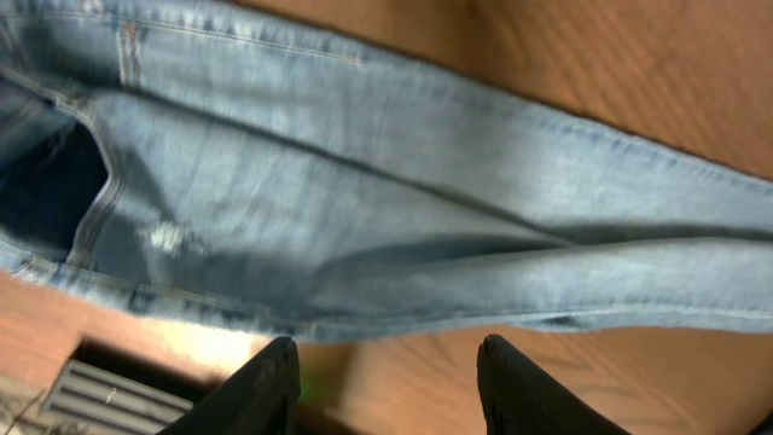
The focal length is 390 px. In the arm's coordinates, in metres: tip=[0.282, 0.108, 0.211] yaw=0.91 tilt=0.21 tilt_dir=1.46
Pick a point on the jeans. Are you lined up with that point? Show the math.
Jeans: at (269, 181)
Going straight down, the gripper lands at: (337, 163)
Offset right in the image ≈ -0.051 m
Offset up in the image ≈ -0.011 m
Image right, in the arm's axes = (cos(yaw), sin(yaw)) = (cos(0.91), sin(0.91)) = (0.614, 0.790)
Image up, in the arm's axes = (-sin(yaw), cos(yaw)) = (-0.790, 0.614)
Move = offset right * image right + offset up * image up = -0.051 * (0.614, 0.790) + (-0.011) * (-0.790, 0.614) = (-0.023, -0.047) m
New position = tip + move = (0.282, 0.108) + (-0.023, -0.047) = (0.259, 0.061) m
Length of the move = sqrt((-0.023)^2 + (-0.047)^2) = 0.052 m
Lined up (within 0.02 m)? 0.052 >= 0.02, so no
